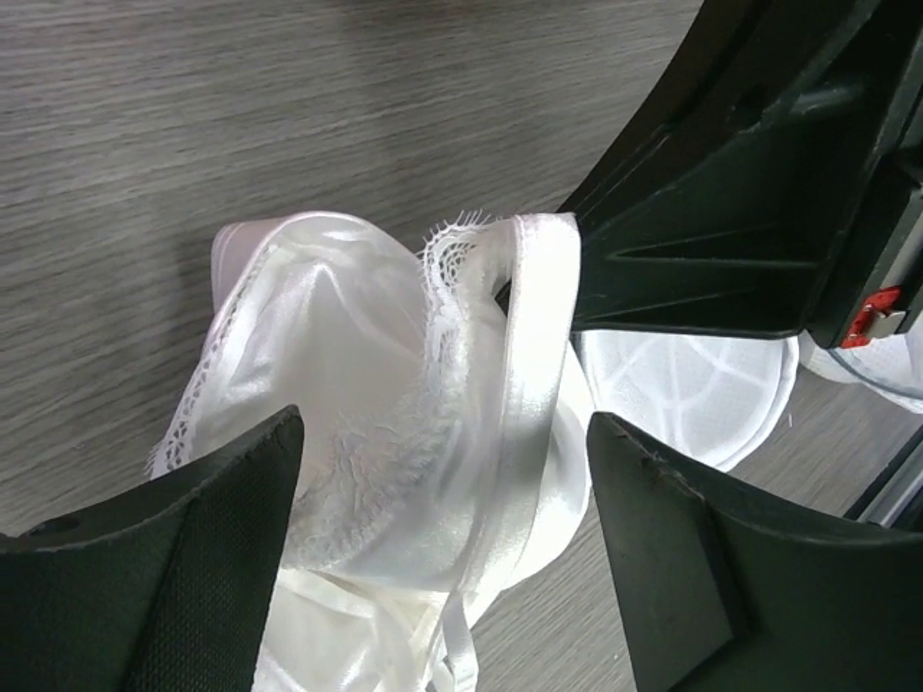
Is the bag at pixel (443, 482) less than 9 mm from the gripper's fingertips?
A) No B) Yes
A
